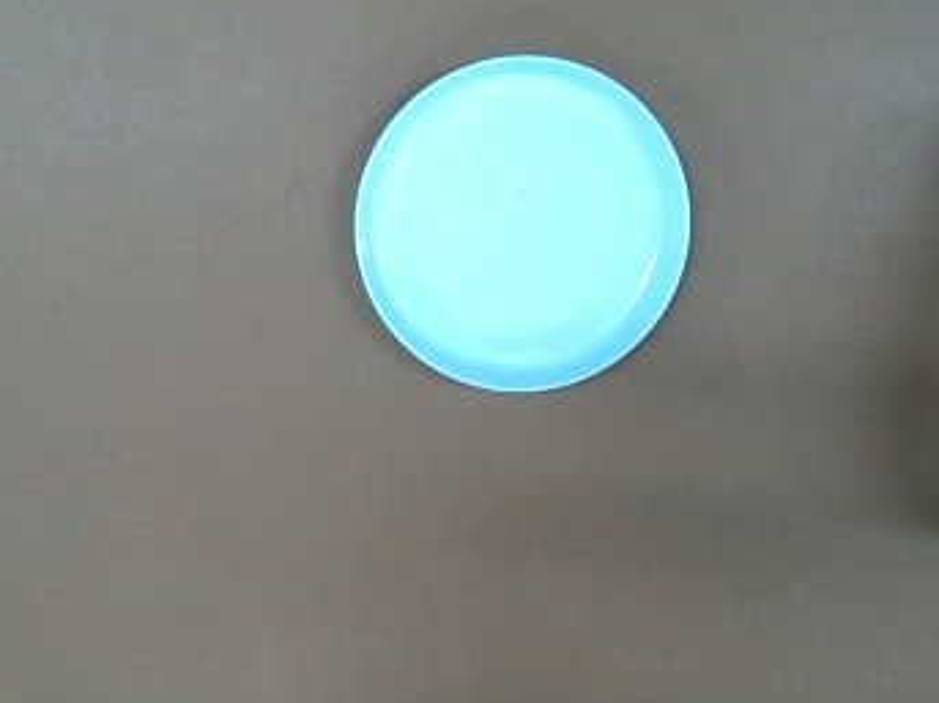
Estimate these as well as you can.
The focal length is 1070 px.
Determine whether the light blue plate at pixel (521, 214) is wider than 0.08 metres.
Yes.
